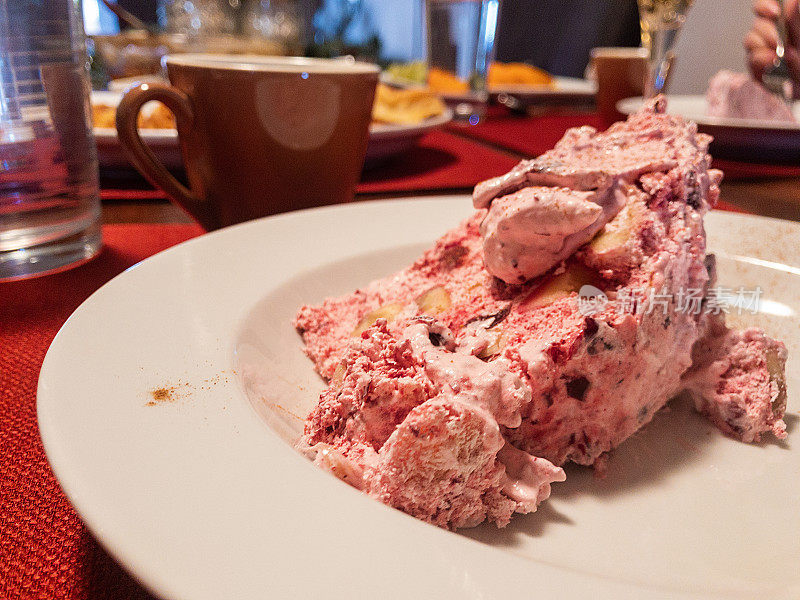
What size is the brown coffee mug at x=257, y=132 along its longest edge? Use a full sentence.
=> The longest visible dimension of the brown coffee mug at x=257, y=132 is 11.7 centimetres.
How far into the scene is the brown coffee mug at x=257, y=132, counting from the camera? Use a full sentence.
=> The brown coffee mug at x=257, y=132 has a depth from the camera of 44.0 centimetres.
